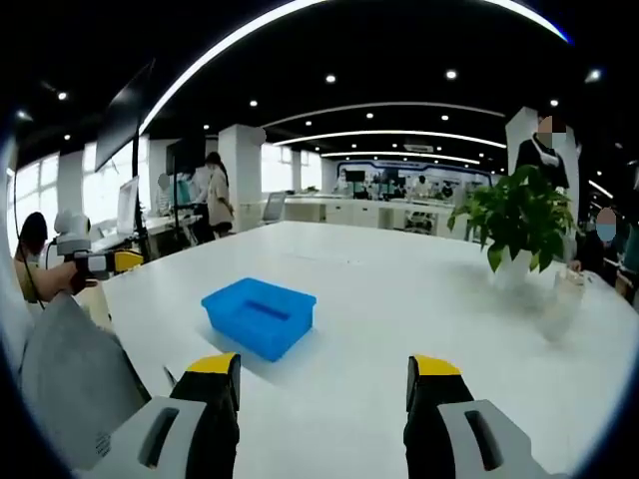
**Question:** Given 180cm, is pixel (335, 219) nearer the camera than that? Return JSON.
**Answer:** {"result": false}

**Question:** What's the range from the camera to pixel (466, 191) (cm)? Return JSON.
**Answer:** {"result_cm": 255.6}

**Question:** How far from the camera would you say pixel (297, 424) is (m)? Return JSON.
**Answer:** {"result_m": 0.170}

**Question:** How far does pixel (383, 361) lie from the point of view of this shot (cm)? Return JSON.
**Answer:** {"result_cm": 26.2}

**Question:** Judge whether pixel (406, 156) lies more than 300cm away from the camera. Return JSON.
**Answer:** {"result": true}

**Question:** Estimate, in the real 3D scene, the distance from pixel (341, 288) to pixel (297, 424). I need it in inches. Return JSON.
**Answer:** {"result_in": 13.1}

